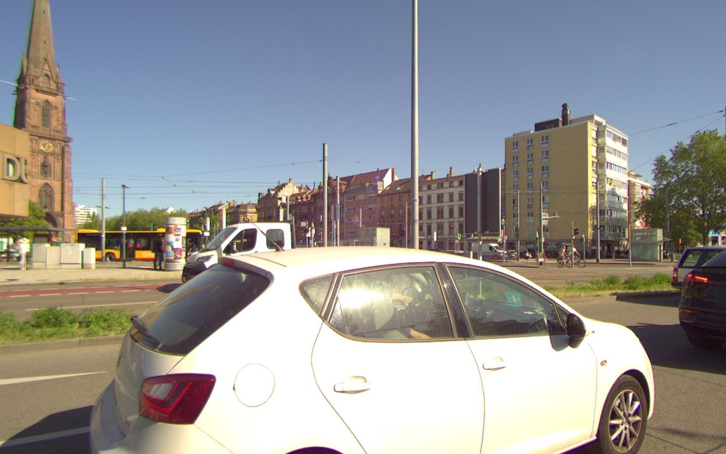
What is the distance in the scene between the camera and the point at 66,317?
7.49 metres

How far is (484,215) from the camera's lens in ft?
38.1

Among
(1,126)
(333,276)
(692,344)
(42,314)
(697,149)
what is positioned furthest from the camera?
(697,149)

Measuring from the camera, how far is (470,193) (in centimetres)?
1200

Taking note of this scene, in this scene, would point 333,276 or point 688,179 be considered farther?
point 688,179

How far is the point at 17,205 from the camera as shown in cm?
2440

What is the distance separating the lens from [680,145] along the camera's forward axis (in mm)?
74235

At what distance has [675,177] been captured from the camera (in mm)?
74402

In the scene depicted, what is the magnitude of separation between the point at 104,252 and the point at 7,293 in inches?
1215

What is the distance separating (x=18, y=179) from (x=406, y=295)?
28913 mm

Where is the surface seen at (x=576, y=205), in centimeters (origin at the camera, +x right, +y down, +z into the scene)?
(3739, -369, 7693)

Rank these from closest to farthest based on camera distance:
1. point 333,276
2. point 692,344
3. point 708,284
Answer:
point 333,276 → point 708,284 → point 692,344

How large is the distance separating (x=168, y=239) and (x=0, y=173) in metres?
9.57

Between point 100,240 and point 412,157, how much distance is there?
36.1 meters

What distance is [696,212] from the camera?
7053 centimetres

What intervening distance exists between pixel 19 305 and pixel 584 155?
269 ft

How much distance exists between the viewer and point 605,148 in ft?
260

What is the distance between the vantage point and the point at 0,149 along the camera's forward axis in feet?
76.7

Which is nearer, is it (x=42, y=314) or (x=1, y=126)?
(x=42, y=314)

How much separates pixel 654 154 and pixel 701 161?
8.44 metres

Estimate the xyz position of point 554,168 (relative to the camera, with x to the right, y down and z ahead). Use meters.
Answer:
(34.82, -10.19, 79.92)

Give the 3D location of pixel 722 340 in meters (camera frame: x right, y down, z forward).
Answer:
(5.46, 1.66, 6.62)

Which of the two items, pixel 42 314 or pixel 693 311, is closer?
pixel 693 311
